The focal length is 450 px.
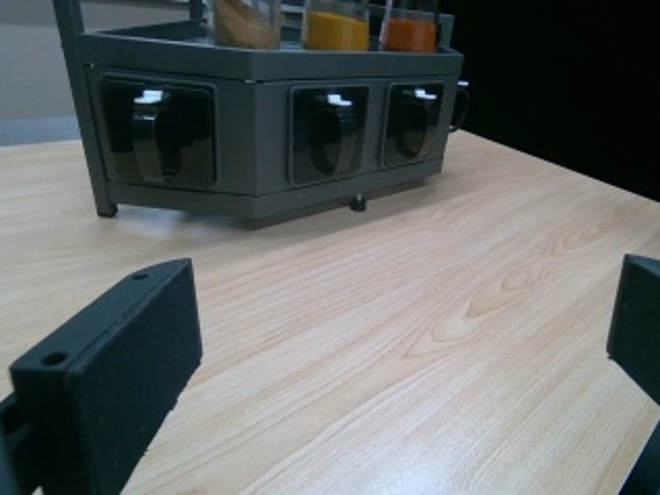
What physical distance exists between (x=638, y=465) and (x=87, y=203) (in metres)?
0.472

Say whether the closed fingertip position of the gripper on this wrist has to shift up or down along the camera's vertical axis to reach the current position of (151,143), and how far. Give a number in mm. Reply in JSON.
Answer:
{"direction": "up", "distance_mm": 85}

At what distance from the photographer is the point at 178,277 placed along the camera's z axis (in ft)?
0.290

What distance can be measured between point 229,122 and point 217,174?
0.151 feet

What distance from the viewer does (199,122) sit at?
0.356 metres

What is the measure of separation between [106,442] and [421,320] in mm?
281

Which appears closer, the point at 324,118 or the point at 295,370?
the point at 295,370

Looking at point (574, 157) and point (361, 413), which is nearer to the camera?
point (361, 413)

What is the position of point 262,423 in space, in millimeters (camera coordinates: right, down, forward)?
(-35, 92, 236)

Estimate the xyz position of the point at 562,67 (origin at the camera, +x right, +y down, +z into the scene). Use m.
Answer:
(0.548, -0.426, 1.021)

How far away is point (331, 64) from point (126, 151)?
0.182 meters

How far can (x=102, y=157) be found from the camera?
1.266 feet

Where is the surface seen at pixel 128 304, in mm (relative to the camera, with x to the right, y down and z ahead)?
(-34, 10, 78)

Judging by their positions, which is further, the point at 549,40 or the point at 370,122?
the point at 549,40

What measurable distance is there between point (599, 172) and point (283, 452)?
40.01 inches

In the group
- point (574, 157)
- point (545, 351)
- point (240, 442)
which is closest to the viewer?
point (240, 442)

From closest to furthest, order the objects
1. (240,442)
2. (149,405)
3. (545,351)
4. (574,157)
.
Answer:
(149,405)
(240,442)
(545,351)
(574,157)

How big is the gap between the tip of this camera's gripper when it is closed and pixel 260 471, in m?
0.148

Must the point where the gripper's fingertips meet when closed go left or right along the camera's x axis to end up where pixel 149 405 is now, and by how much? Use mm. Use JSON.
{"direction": "left", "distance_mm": 48}

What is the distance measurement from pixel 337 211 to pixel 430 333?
20.2 centimetres

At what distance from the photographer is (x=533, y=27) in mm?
1080

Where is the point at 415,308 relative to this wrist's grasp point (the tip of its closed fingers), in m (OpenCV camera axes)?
(0.050, 0.039, 0.229)

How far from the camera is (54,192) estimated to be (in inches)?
17.47

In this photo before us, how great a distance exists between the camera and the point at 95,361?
65mm

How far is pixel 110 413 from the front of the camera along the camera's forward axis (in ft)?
0.223

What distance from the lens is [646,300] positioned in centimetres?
8.5

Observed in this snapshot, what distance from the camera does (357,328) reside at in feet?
1.028
